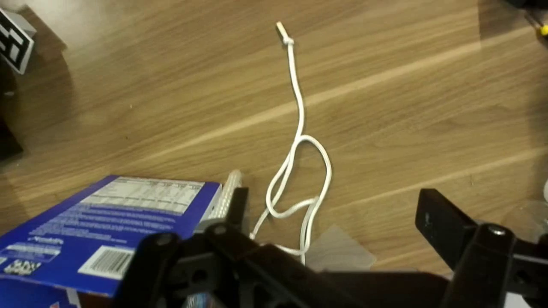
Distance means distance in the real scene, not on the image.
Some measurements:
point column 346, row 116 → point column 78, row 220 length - 0.333 meters
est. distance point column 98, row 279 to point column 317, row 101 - 0.308 meters
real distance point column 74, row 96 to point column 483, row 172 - 0.574 meters
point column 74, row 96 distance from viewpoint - 0.426 meters
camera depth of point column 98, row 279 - 0.243 meters
